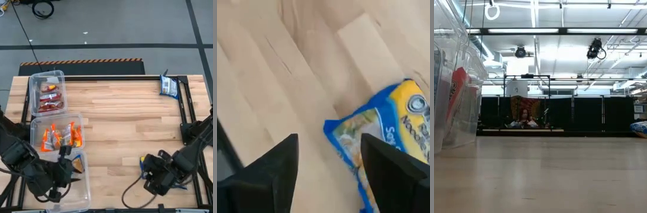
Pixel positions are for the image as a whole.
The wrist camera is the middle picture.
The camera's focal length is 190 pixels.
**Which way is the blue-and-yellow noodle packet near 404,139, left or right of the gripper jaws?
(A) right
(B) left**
A

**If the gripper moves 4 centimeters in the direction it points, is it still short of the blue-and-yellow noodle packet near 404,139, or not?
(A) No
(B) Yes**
B

